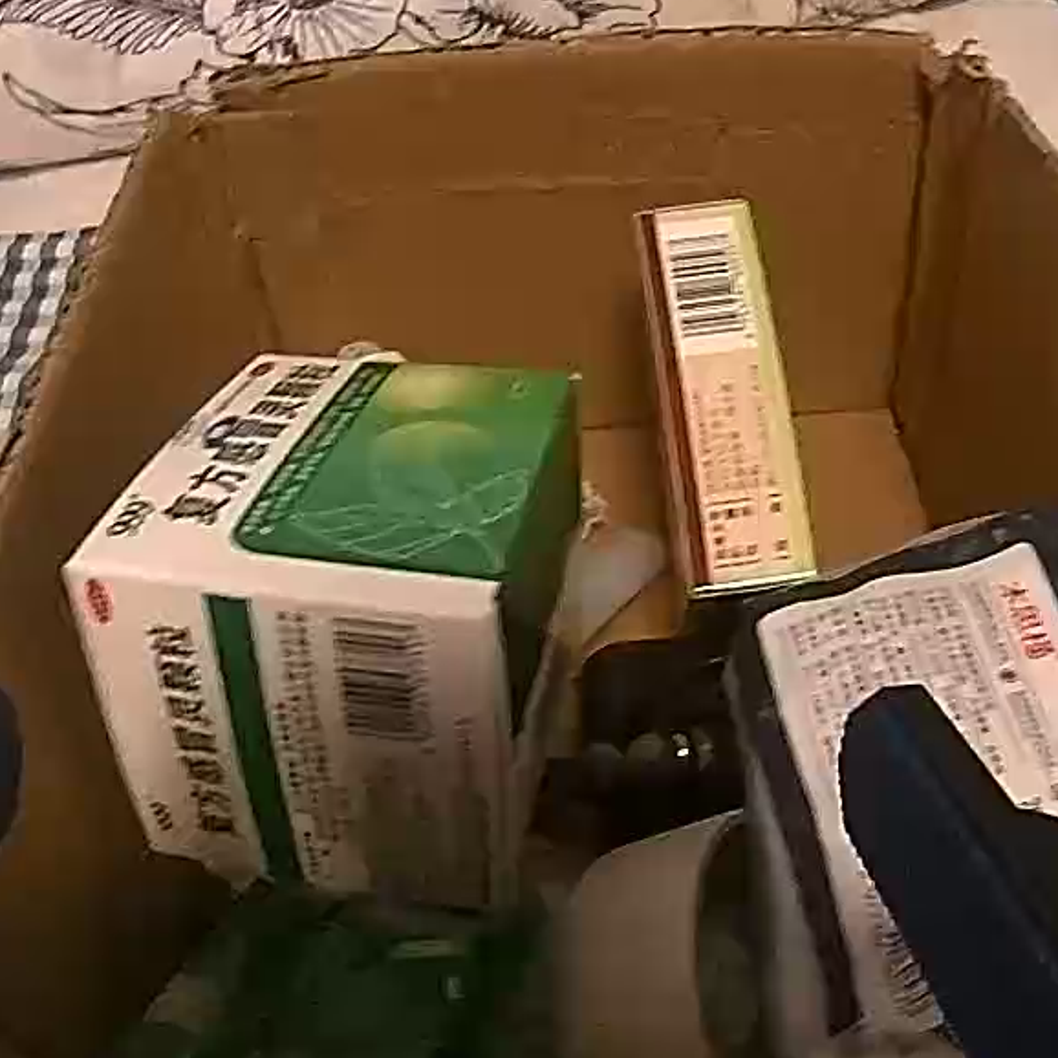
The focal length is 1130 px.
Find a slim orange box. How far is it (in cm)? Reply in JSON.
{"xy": [722, 394], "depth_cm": 27.1}
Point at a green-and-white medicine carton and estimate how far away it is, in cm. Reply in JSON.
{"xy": [346, 595], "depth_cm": 17.7}
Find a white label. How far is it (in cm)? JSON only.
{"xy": [1005, 705], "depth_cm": 19.9}
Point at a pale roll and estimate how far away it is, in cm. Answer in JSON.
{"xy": [658, 961], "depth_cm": 17.4}
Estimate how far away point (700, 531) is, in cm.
25.9
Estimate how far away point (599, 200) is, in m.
0.309
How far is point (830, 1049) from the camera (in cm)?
16.4
